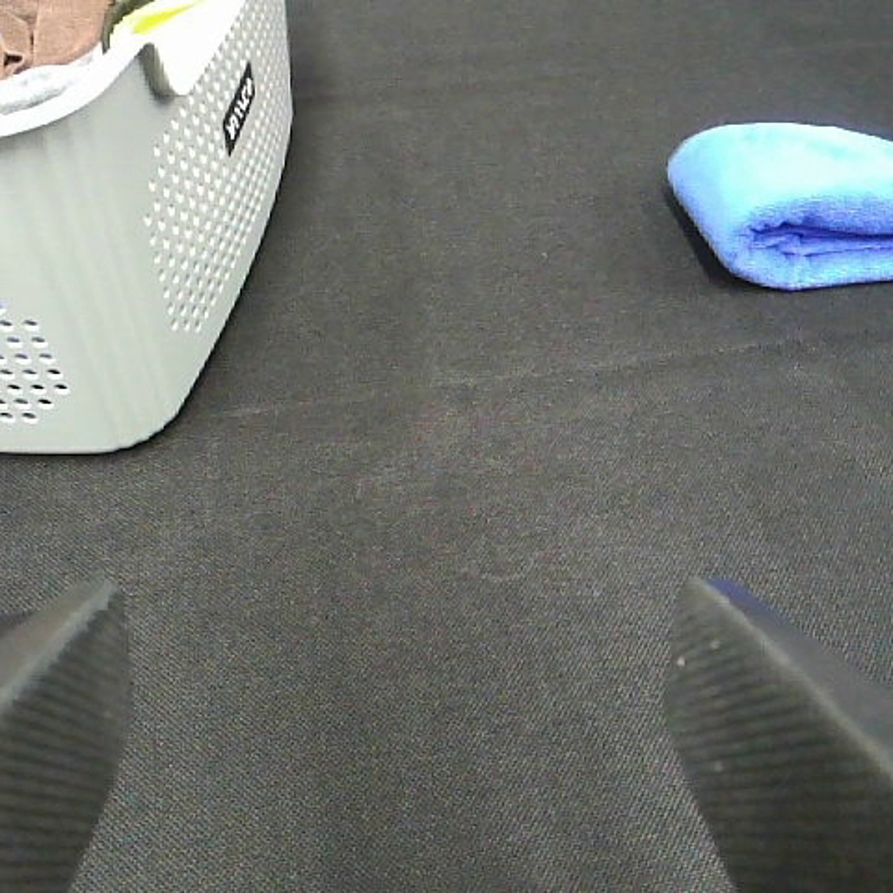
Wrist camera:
Does the white container at 86,227 lie closer than 27 in to the tips of the claw? Return JSON.
Answer:
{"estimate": true}
